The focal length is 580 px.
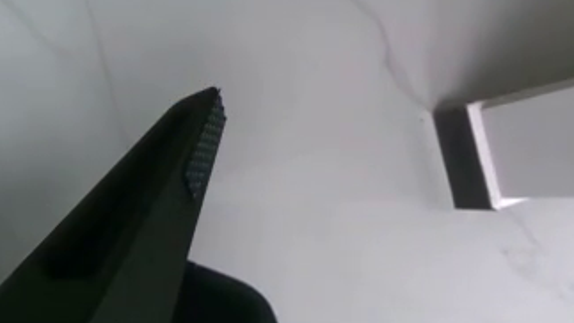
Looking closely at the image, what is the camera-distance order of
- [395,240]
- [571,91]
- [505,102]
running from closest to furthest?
[571,91]
[505,102]
[395,240]

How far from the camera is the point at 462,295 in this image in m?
0.841

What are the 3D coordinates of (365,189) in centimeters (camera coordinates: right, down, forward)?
(11.1, 3.8, 80.9)

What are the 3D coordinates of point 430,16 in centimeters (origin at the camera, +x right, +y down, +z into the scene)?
(21.8, -22.1, 84.6)

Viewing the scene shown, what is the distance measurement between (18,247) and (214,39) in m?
0.321

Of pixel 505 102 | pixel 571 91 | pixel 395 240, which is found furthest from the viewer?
pixel 395 240

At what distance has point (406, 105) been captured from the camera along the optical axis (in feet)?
2.725

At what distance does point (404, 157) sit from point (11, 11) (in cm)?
51.7

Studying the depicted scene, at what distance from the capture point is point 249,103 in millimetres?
770

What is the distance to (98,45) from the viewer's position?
2.364ft

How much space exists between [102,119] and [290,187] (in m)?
0.241

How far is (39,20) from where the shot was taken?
0.703 meters

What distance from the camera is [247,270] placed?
764mm

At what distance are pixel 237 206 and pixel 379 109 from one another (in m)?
0.239

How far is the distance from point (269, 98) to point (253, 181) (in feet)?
0.364

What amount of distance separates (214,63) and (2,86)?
9.07 inches

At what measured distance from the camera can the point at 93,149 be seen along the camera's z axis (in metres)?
0.719

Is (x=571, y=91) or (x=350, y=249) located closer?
(x=571, y=91)

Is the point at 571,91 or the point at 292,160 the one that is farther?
the point at 292,160

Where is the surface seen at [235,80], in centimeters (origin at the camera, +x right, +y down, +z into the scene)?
(-6.4, -10.6, 76.4)

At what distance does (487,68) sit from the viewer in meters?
0.871

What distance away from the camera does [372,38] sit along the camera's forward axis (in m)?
0.819
